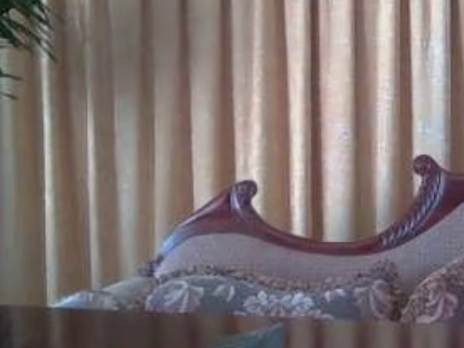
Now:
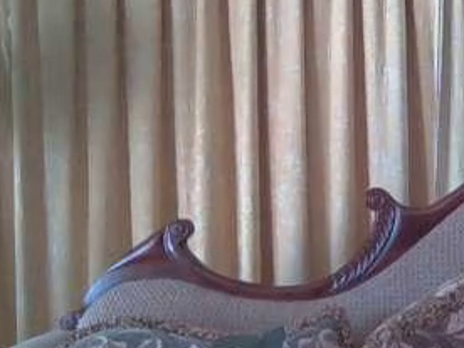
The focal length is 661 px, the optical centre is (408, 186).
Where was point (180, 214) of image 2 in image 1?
[239, 177]
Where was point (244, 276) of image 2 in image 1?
[299, 233]
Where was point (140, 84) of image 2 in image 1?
[202, 56]
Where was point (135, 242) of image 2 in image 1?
[199, 202]
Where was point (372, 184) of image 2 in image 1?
[417, 151]
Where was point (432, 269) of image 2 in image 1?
out of view
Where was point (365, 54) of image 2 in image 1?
[411, 29]
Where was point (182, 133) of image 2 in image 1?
[240, 101]
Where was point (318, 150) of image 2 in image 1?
[366, 119]
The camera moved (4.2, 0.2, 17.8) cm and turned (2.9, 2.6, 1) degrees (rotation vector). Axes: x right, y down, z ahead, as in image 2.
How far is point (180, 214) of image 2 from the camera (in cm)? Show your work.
Match in image 1: (239, 177)
Lens distortion: small
With the camera's turn undone = (239, 177) rotated by (-2.9, -2.6, -1) degrees = (207, 214)
Parallax in x = 207 - 180 = 27 px
Pixels from centre = 207 - 408 = -201 px
Depth = (focal length * move right - pixels from centre * move ahead) / parallax = (661 * 4.2 - (-201) * 17.8) / 27 = (2776.2 - (-3577.8)) / 27 = 6354 / 27 = 235.3 cm
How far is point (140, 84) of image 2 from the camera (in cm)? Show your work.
Match in image 1: (202, 56)
Lens distortion: small
With the camera's turn undone = (202, 56) rotated by (-2.9, -2.6, -1) degrees = (169, 93)
Parallax in x = 169 - 140 = 29 px
Pixels from centre = 169 - 408 = -239 px
Depth = (focal length * move right - pixels from centre * move ahead) / parallax = (661 * 4.2 - (-239) * 17.8) / 29 = (2776.2 - (-4254.2)) / 29 = 7030.4 / 29 = 242.4 cm
